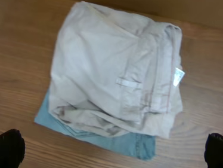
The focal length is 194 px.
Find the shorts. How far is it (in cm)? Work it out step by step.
Location: (114, 77)
Opposite edges: (99, 146), (135, 14)
Span in pixels = sqrt((135 - 99)**2 + (146 - 14)**2) = 137 px
Actual span ~ 29.0 cm
Distance from the camera = focal length * actual span / span in pixels = 194 * 29.0 / 137 = 41.1 cm
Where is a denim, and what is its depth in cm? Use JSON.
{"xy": [102, 136], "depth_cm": 39.1}
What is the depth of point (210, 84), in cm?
46.4
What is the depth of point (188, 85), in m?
0.46
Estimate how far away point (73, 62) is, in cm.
39.8
